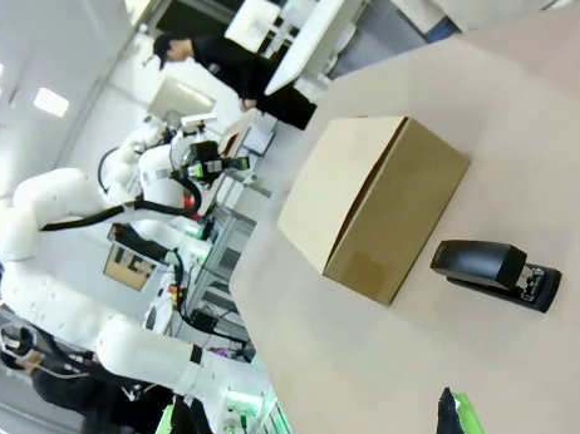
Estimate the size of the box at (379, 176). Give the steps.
True size ≈ 18.2 cm
Opposite edges: (324, 275), (412, 120)
Size in pixels = √((412 − 324)² + (275 − 120)²) = 178 px
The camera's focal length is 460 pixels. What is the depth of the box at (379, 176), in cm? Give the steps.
Distance from the camera = focal length × true size ÷ size in pixels = 460 × 18.2 ÷ 178 = 47.0 cm
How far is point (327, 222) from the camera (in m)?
0.49
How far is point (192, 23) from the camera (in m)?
5.56
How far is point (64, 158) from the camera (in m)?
5.33
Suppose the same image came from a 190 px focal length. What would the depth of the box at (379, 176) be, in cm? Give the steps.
Distance from the camera = focal length × true size ÷ size in pixels = 190 × 18.2 ÷ 178 = 19.4 cm
